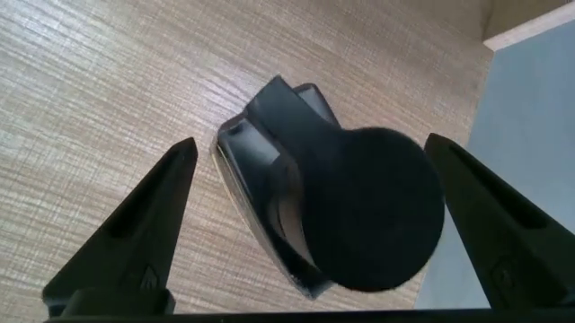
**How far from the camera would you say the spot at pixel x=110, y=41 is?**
0.151 meters

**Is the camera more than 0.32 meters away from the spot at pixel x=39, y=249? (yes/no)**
no

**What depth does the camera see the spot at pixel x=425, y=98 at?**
0.204 meters

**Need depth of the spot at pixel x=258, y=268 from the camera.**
0.169 meters

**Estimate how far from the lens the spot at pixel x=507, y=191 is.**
0.084 meters

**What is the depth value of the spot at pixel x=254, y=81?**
0.172 meters

